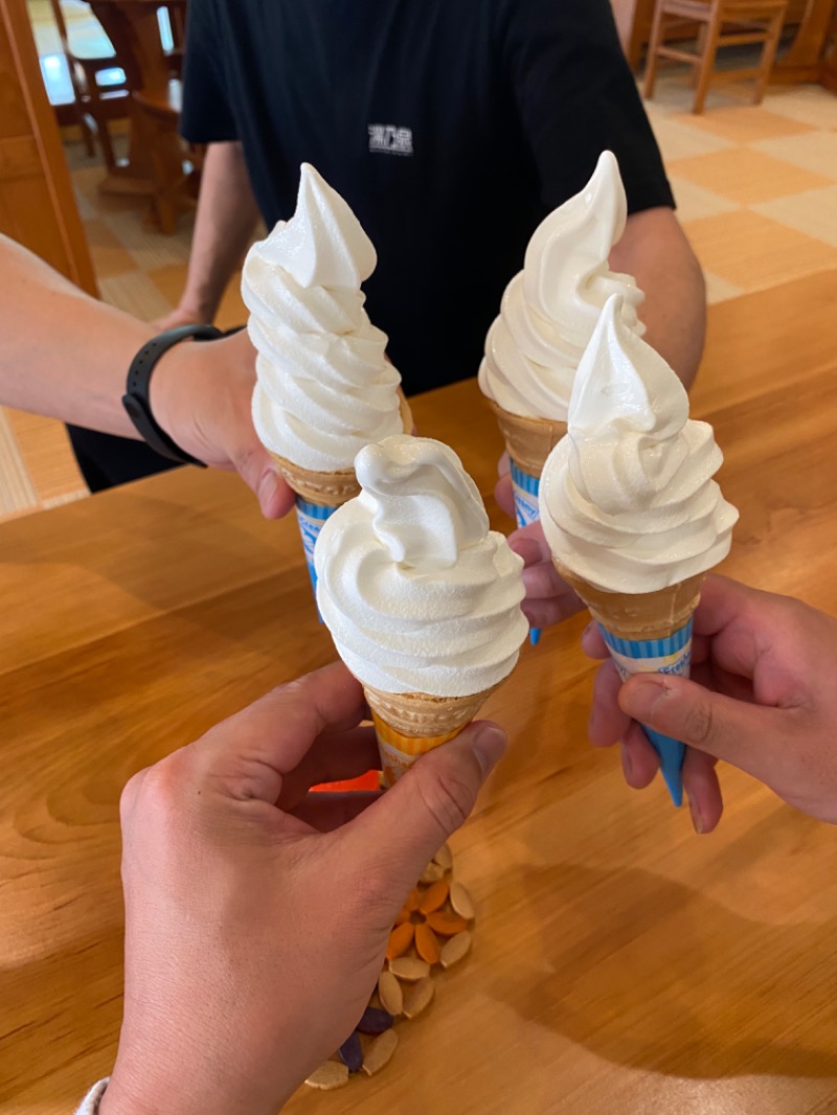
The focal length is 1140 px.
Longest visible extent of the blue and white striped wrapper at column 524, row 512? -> 0.083 m
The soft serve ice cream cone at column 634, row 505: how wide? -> 0.066 m
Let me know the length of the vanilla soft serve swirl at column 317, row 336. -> 0.125 m
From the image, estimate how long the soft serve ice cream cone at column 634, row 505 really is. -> 0.181 m
